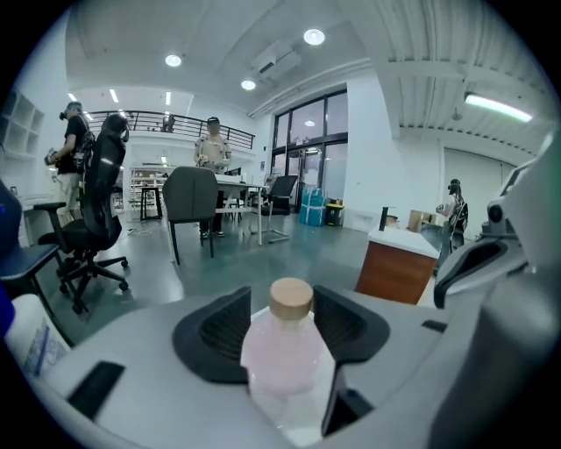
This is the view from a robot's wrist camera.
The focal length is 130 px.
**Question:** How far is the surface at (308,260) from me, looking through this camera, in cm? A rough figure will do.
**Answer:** 134 cm

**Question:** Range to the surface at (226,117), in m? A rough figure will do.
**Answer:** 4.60 m

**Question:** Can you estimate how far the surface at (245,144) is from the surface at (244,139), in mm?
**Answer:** 210 mm

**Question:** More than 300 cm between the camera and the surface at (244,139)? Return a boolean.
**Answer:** True

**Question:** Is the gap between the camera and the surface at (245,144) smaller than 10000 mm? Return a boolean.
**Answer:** True

